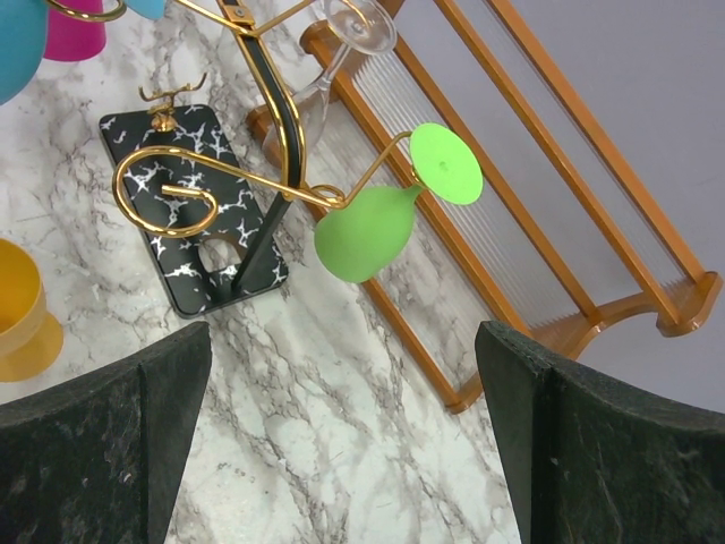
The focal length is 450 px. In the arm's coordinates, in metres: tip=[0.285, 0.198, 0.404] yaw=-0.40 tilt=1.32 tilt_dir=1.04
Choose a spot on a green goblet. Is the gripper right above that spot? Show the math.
Green goblet: pixel (360, 237)
Going straight down, the gripper lands at: (189, 423)
Error right in the picture ≈ 0.107 m
Error up in the picture ≈ 0.154 m
Picture right, in the arm's axes = (cos(yaw), sin(yaw)) = (cos(-0.40), sin(-0.40)) = (0.921, -0.389)
Picture up, in the arm's axes = (-sin(yaw), cos(yaw)) = (0.389, 0.921)
Move = error right × picture right + error up × picture up = 0.107 × (0.921, -0.389) + 0.154 × (0.389, 0.921) = (0.158, 0.100) m
Goal = tip + move = (0.285, 0.198) + (0.158, 0.100) = (0.443, 0.298) m
Length of the move = √(0.158² + 0.100²) = 0.187 m
Lined up (within 0.02 m)? 0.187 ≥ 0.02, so no
